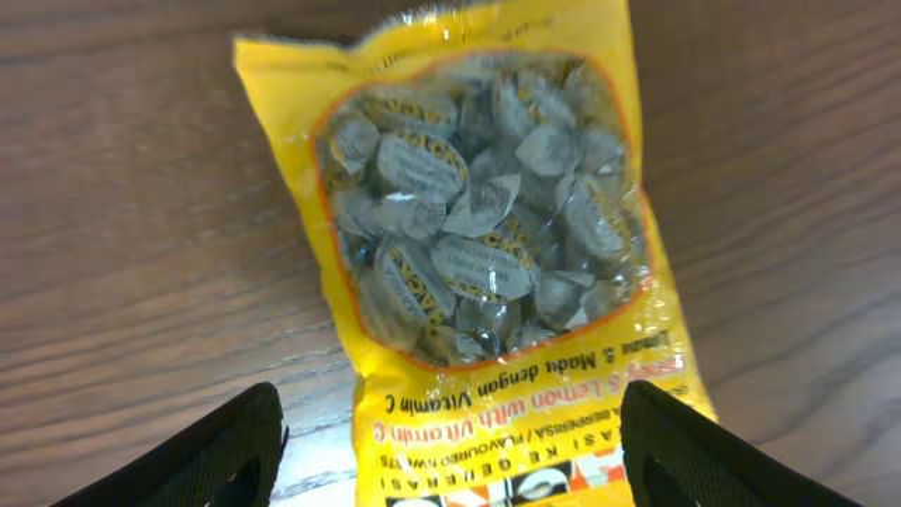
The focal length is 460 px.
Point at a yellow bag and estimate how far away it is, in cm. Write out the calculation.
Pixel: (508, 311)
Edge pixels: (326, 294), (655, 224)
Size in the image = √((655 - 326)² + (294 - 224)²) = 336 px
Physical size ≈ 9.2 cm
Distance from the camera = focal length × physical size / size in the image = 460 × 9.2 / 336 = 12.6 cm
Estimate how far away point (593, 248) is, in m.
0.12
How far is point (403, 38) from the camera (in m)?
0.12
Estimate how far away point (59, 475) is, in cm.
14.1
